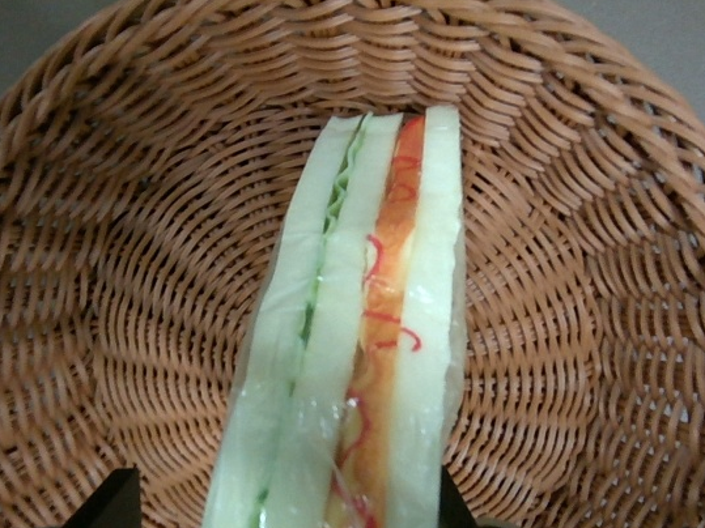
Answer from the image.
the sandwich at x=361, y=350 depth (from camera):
12 centimeters
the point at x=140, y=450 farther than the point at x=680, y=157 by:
8 centimeters
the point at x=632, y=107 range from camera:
14 centimeters
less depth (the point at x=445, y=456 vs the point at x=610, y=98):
the point at x=610, y=98
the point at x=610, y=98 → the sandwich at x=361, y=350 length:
10 centimeters
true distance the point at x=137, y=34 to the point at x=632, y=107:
14 centimeters
